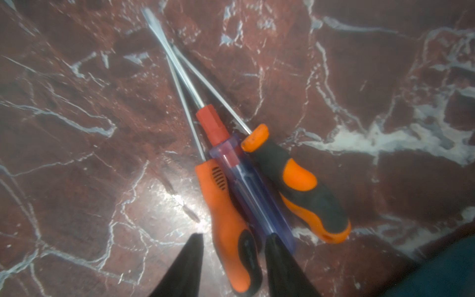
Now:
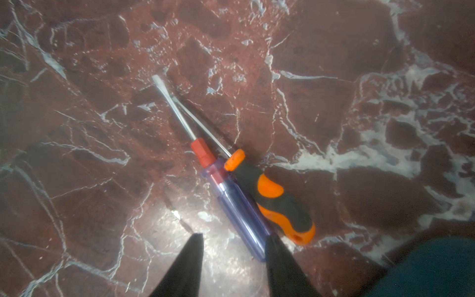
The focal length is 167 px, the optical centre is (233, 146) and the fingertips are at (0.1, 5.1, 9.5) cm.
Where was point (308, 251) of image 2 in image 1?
[333, 244]
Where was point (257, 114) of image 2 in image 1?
[287, 77]
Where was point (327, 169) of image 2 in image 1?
[368, 152]
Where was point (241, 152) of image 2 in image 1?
[264, 128]
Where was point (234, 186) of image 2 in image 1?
[252, 171]
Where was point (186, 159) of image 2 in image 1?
[191, 132]
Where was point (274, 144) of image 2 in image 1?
[306, 117]
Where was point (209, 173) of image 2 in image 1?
[221, 153]
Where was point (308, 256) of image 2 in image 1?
[333, 249]
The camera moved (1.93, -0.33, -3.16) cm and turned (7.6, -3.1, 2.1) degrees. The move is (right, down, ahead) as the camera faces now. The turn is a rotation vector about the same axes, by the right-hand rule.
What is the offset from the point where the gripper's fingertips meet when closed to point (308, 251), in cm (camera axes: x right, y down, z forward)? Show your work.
Same point in image 1: (333, 244)
Lens distortion: small
Without the rotation = (333, 244) rotated by (-7.6, 3.1, -2.1) degrees = (361, 277)
Shift in x = 361 - 308 = 53 px
Pixels from centre = 361 - 233 = 128 px
Depth = (focal length × move right - pixels from centre × move ahead) / shift = (167 × 1.93 - 128 × (-3.16)) / 53 = (322.31 - (-404.48)) / 53 = 726.79 / 53 = 13.7 cm
Right of the camera ≈ 6.1 cm
Down from the camera ≈ 8.1 cm
Offset = (right, down, depth) - fingertips = (6.1, 8.1, 13.7) - (0.1, 5.1, 9.5) = (6.0, 3.0, 4.2) cm
Between the fingers? no
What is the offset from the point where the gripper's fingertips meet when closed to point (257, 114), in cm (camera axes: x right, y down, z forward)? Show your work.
Same point in image 1: (287, 77)
Lens distortion: small
Without the rotation = (287, 77) rotated by (-7.6, 3.1, -2.1) degrees = (292, 99)
Shift in x = 292 - 257 = 35 px
Pixels from centre = 292 - 233 = 59 px
Depth = (focal length × move right - pixels from centre × move ahead) / shift = (167 × 1.93 - 59 × (-3.16)) / 35 = (322.31 - (-186.44)) / 35 = 508.75 / 35 = 14.5 cm
Right of the camera ≈ 2.1 cm
Down from the camera ≈ -2.6 cm
Offset = (right, down, depth) - fingertips = (2.1, -2.6, 14.5) - (0.1, 5.1, 9.5) = (2.0, -7.7, 5.0) cm
Between the fingers? no
